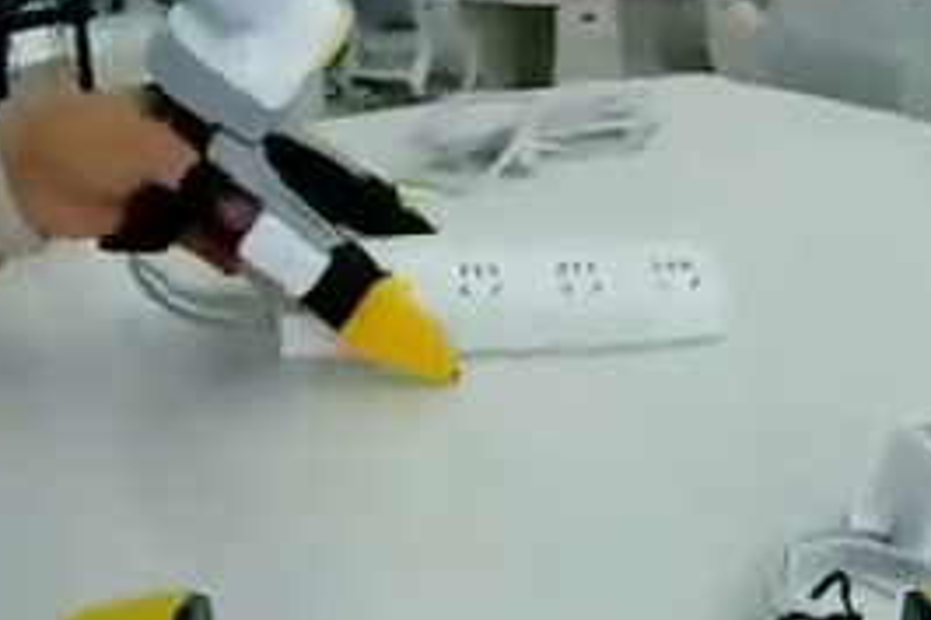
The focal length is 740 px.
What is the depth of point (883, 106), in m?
1.119
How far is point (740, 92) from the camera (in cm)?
100.1
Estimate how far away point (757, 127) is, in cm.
78.0
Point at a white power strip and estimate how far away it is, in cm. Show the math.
Position in the image: (509, 299)
Edge pixels: (547, 246), (547, 348)
Apparent size = 348 - 246 = 102 px
Physical size: about 4.8 cm
Depth = focal length * physical size / apparent size = 740 * 4.8 / 102 = 34.8 cm
